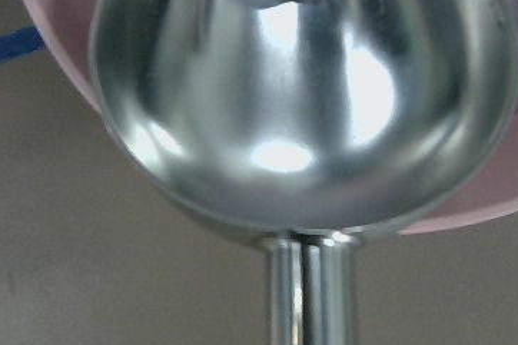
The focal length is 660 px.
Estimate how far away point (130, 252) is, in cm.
28.0
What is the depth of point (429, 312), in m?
0.280
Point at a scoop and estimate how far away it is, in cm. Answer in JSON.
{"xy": [309, 98], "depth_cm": 14.0}
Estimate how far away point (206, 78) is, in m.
0.142
